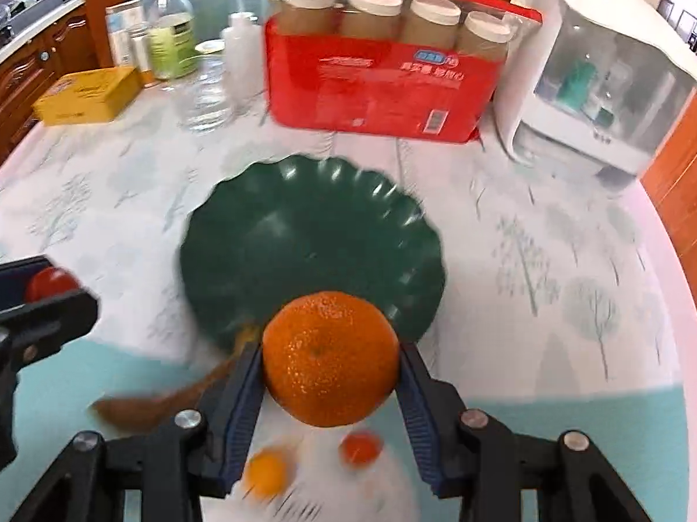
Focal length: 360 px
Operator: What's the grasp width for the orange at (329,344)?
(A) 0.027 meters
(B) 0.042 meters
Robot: (B)
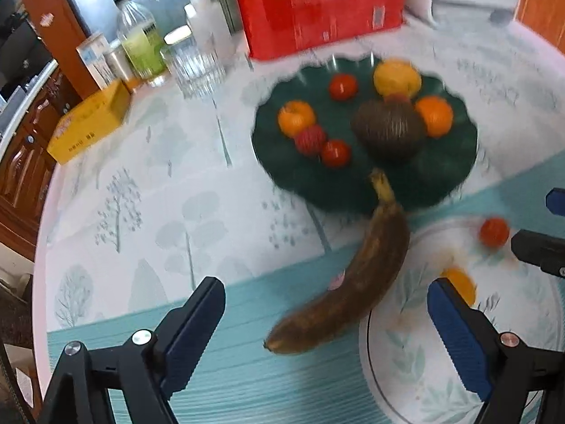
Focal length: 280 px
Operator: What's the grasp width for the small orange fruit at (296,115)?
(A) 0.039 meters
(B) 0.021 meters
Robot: (A)
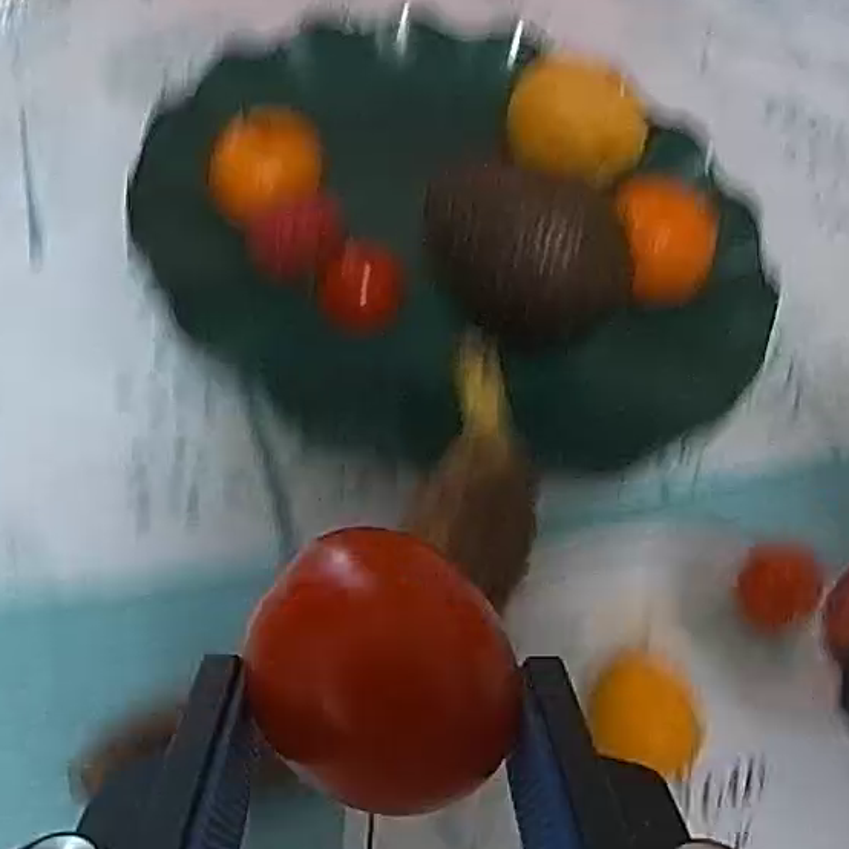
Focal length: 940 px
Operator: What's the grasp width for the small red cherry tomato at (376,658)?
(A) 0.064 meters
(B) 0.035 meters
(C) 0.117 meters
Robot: (B)
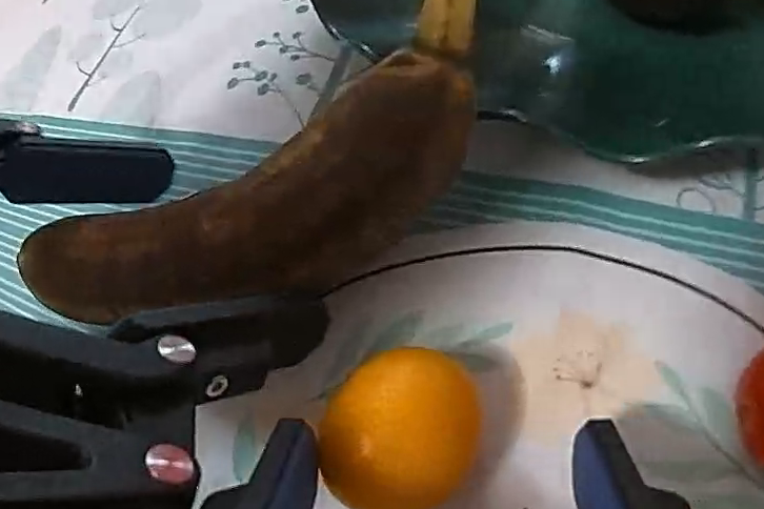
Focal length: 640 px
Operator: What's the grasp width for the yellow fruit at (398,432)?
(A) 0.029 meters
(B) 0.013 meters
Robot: (A)
